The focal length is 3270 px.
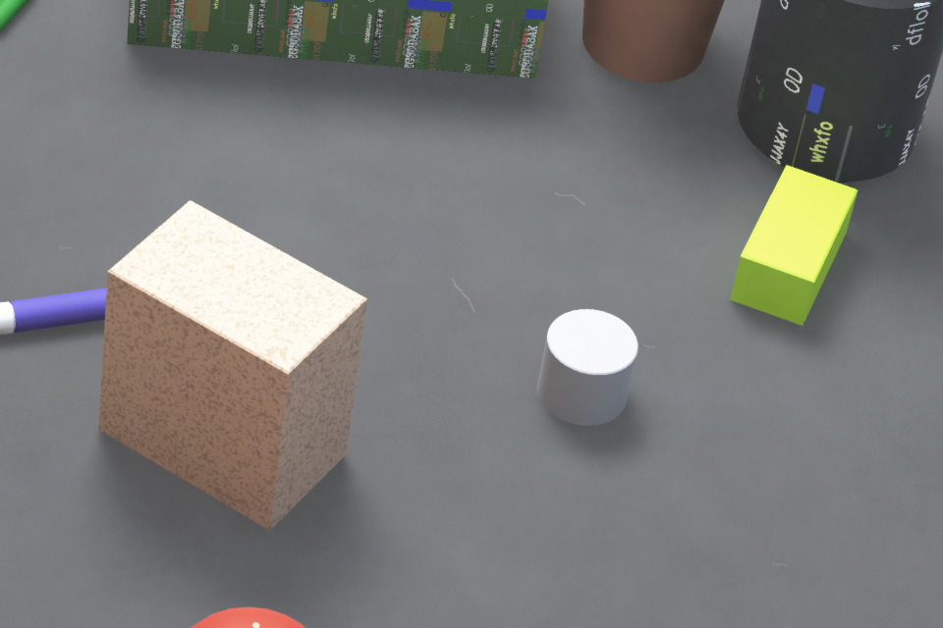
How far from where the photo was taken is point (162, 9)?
1.42m

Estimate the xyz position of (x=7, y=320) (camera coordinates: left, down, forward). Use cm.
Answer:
(18.3, 0.3, 128.8)

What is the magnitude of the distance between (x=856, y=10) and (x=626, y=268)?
0.469ft

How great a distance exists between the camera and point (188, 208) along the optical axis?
123.3cm

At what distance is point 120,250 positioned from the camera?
4.389ft

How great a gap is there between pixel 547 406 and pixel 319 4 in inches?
8.91

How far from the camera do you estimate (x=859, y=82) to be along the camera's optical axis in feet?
4.50

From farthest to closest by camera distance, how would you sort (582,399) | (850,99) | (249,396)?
(850,99)
(582,399)
(249,396)

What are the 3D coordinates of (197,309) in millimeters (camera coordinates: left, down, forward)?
(100, -2, 1196)

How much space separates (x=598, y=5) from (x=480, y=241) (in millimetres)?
136

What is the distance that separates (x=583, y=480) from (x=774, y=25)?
0.753ft

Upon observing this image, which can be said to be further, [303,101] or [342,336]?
[303,101]

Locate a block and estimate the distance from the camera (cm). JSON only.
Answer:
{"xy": [793, 245], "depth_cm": 134.9}

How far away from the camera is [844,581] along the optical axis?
125.7 centimetres

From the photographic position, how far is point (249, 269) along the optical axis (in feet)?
3.98

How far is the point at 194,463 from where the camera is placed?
4.077 feet

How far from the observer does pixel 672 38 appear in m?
1.43

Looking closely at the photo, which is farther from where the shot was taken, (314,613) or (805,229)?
(805,229)
